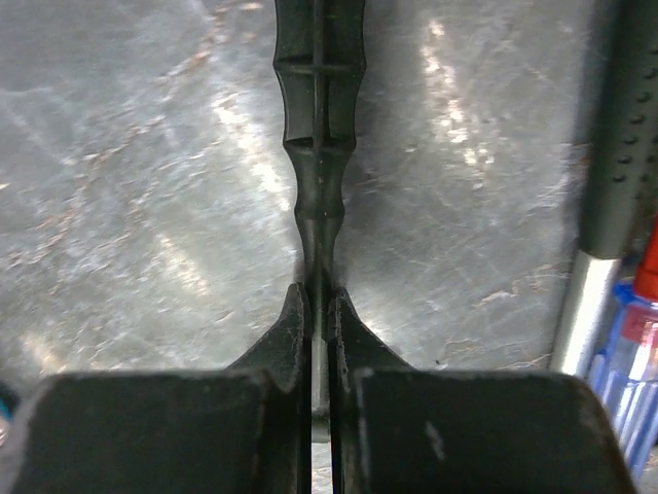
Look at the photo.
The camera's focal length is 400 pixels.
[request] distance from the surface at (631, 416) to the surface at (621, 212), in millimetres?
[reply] 86 mm
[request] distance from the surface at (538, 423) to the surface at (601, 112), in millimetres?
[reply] 111 mm
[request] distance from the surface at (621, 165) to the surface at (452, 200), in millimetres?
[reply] 46 mm
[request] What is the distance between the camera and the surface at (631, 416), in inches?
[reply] 5.9 in
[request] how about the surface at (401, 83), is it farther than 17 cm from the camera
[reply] no
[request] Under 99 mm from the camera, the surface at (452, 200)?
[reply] no
